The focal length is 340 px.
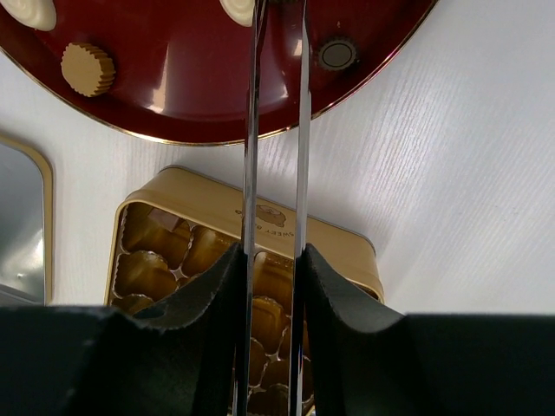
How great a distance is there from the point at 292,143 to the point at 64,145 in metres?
0.175

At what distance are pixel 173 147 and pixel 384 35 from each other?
0.513ft

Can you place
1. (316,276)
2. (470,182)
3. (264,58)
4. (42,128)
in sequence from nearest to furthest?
(316,276) < (264,58) < (470,182) < (42,128)

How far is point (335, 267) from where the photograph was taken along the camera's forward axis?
0.212m

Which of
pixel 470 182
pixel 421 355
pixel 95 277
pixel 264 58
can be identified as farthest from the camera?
pixel 95 277

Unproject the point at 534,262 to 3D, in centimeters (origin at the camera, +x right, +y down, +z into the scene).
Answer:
(18.9, 4.0, 24.9)

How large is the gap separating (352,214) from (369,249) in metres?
0.029

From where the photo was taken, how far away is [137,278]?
0.255m

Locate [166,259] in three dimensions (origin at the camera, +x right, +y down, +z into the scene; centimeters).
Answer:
(-7.8, 3.6, 23.4)

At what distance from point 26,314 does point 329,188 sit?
22.0cm

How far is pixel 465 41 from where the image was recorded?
0.192 metres

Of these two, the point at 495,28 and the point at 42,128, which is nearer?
the point at 495,28

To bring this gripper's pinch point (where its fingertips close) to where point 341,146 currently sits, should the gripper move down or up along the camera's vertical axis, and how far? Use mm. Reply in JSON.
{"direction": "up", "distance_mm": 60}

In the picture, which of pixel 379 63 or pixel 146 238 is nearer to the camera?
pixel 379 63

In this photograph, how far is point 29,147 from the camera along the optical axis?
0.847ft

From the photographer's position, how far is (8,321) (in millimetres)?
33

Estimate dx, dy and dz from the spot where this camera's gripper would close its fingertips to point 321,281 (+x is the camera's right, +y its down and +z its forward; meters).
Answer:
(0.015, 0.003, -0.053)

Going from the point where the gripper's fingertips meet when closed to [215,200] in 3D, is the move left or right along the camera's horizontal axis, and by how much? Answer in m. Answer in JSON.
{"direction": "left", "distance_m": 0.040}

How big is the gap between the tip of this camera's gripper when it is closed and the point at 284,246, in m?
0.064

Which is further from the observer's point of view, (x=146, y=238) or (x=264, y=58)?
(x=146, y=238)

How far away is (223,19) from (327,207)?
0.141m

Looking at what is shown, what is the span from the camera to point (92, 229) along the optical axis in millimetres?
290

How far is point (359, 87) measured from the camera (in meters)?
0.186

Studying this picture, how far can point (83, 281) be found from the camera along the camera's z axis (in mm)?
319

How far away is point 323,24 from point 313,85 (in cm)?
3.4

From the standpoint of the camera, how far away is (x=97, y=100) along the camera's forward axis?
0.726 feet

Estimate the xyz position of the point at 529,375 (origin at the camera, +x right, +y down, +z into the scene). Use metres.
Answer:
(0.023, 0.015, 0.030)
